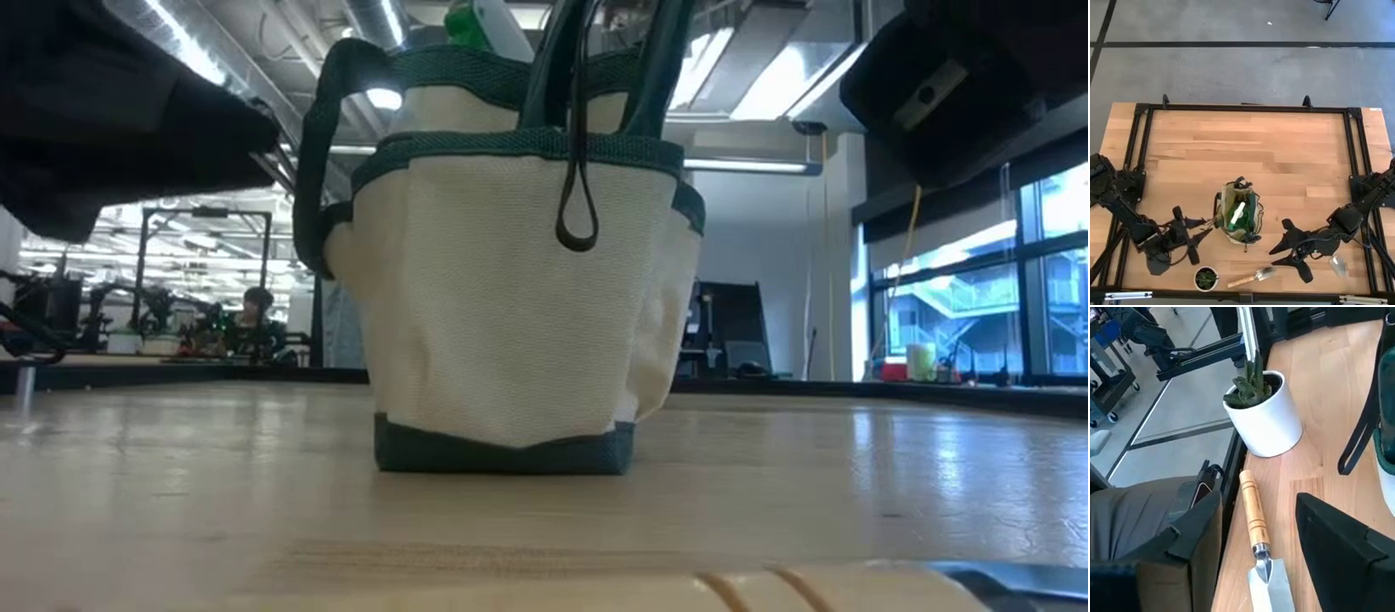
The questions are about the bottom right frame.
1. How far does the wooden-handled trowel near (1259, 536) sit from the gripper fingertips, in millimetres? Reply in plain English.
The gap between the jaw tips and the wooden-handled trowel near (1259, 536) is about 143mm.
